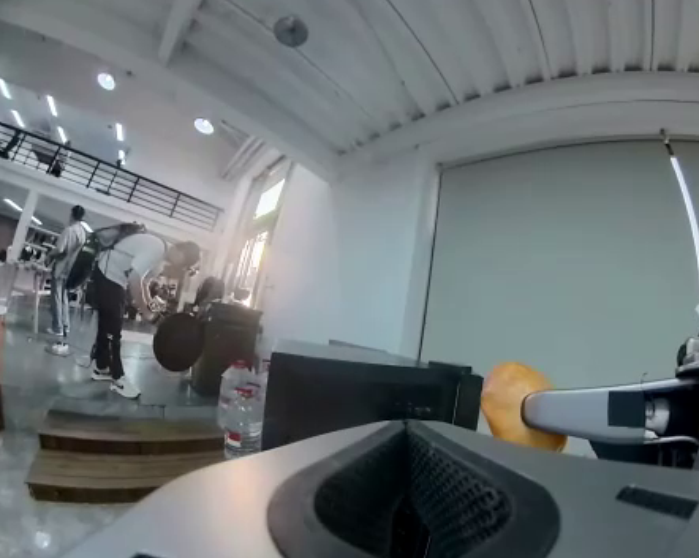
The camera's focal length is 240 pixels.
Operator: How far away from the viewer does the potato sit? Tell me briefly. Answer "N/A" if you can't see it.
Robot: About 0.14 m from the camera.
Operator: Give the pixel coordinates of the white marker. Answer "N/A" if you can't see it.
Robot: N/A
